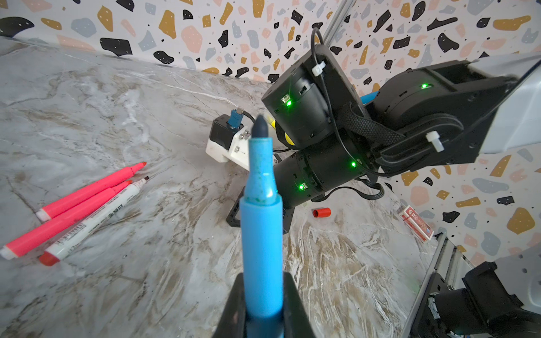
Straight-line distance, the spot at x=349, y=229 to the spot at x=240, y=150?
(a) 0.070 meters
(b) 0.148 meters
(c) 0.653 meters
(d) 0.311 meters
d
Which one is more in the foreground, the white pen near x=93, y=216 or the spot at x=308, y=258?
(a) the white pen near x=93, y=216
(b) the spot at x=308, y=258
a
Quick check: how far is the spot at x=308, y=258 from the white pen near x=93, y=216?
(a) 0.303 meters
(b) 0.196 meters
(c) 0.468 meters
a
What distance is the spot at x=240, y=150 from the camera at?
(a) 0.404 meters
(b) 0.243 meters
b
distance the spot at x=175, y=159 and the spot at x=335, y=31
(a) 0.498 meters
(b) 0.743 meters
b
What's the depth to the spot at x=349, y=229?
(a) 0.078 meters
(b) 0.136 meters
(c) 0.417 meters
(d) 0.238 meters
c
Of the spot at x=389, y=223 and the spot at x=175, y=159, which sits deeper in the scene?
(a) the spot at x=389, y=223
(b) the spot at x=175, y=159
a
What distance is the spot at x=335, y=31 from the camera at?
(a) 0.714 meters
(b) 1.558 meters
(c) 0.327 meters
a
